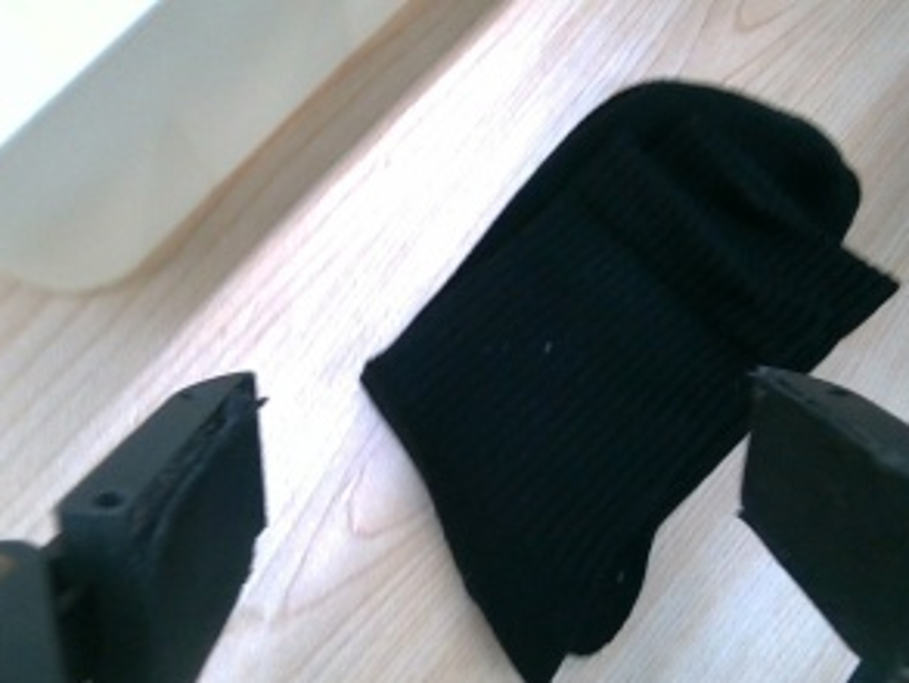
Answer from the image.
Question: Q: distance between the sock @ (x=659, y=271) and the cream divided tray @ (x=29, y=128)? Round it.
Answer: About 15 cm.

Question: For a 6.4 cm opening, is the sock narrow enough? Reply YES or NO.
Answer: NO.

Question: Length of the sock? Round it.
Answer: About 15 cm.

Question: Checking: how far is the cream divided tray from my camera right now? Round it.
Answer: About 12 cm.

